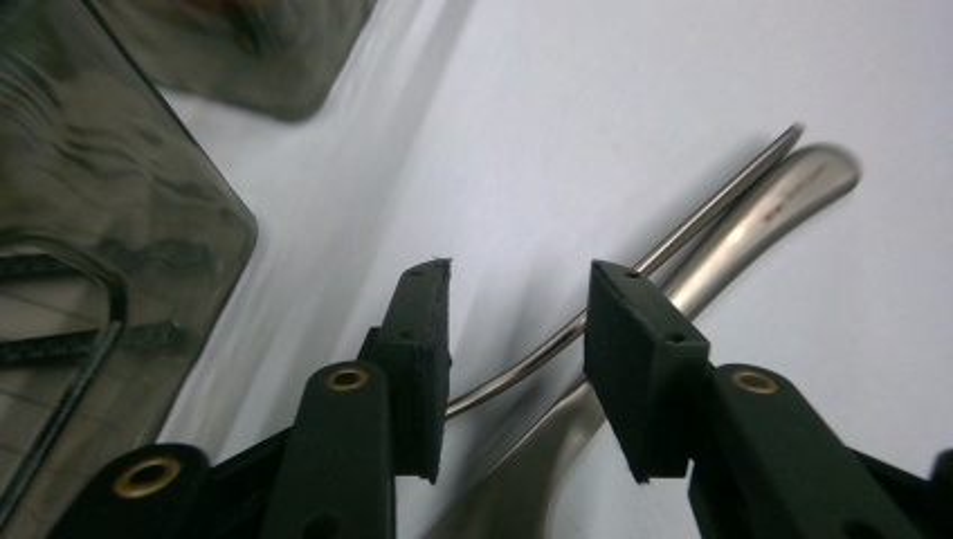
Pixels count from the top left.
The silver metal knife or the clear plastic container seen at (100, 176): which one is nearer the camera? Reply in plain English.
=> Looks like the clear plastic container.
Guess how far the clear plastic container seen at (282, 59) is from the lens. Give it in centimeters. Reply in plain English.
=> 12.5 centimeters or so.
